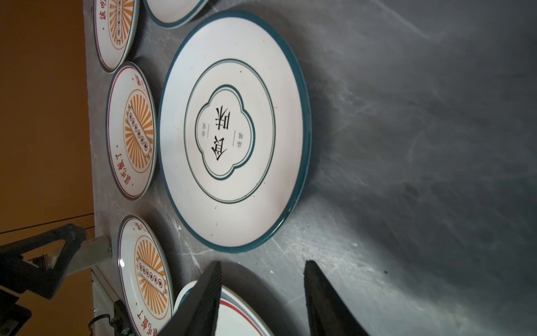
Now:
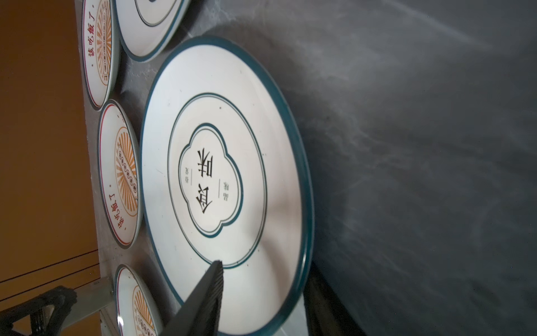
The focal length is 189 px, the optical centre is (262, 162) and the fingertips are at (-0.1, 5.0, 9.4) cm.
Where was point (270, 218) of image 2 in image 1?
[276, 156]
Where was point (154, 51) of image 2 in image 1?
[183, 19]
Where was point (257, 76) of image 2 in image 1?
[278, 45]
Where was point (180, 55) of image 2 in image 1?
[209, 24]
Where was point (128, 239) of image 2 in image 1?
[137, 192]
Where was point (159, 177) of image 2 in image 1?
[175, 133]
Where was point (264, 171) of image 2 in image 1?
[274, 120]
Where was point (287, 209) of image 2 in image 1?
[291, 147]
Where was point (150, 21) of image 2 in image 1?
out of view
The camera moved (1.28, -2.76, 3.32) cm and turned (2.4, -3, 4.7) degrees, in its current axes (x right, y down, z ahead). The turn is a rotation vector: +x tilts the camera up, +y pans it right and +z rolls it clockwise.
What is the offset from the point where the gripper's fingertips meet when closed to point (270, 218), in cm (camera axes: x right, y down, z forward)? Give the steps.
In image 1: (276, 156)
Lens distortion: small, but non-square pixels can throw off triangulation
Estimated depth ≈ 10.2 cm
Right of the camera ≈ 0.4 cm
Down from the camera ≈ 2.8 cm
From the fingertips = (right, down, depth) - fingertips = (0.4, 2.8, 10.2) - (-0.1, 5.0, 9.4) = (0.5, -2.2, 0.8) cm
Is that point where the fingertips would close? no
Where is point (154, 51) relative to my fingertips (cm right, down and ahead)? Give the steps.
In image 1: (183, 19)
Lens distortion: small
Without the rotation = (183, 19) rotated by (-2.4, 3, -4.7) degrees = (186, 40)
Shift in x = 186 - 154 = 32 px
Pixels from centre = 186 - 262 = -76 px
Depth = (focal length · move right - pixels from centre · move ahead) / shift = (189 · 1.28 - (-76) · 3.32) / 32 = (241.92 - (-252.32)) / 32 = 494.24 / 32 = 15.4 cm
Right of the camera ≈ -8.8 cm
Down from the camera ≈ -8.5 cm
From the fingertips = (right, down, depth) - fingertips = (-8.8, -8.5, 15.4) - (-0.1, 5.0, 9.4) = (-8.7, -13.5, 6.0) cm
Is that point where the fingertips would close? no
